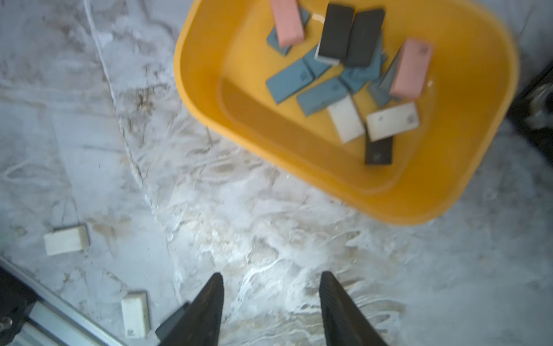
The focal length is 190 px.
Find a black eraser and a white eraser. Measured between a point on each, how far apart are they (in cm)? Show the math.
Black eraser: at (363, 35), depth ≈ 17.4 cm
White eraser: at (70, 239), depth ≈ 22.3 cm
Offset in the image plane ≈ 36.6 cm
Depth offset = 22.3 - 17.4 = 4.9 cm
Straight-line distance = √(offset in the image plane² + depth offset²) = √(36.6² + 4.9²) = 36.9 cm
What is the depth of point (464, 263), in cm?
21.2
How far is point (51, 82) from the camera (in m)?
0.23
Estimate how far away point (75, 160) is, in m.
0.23
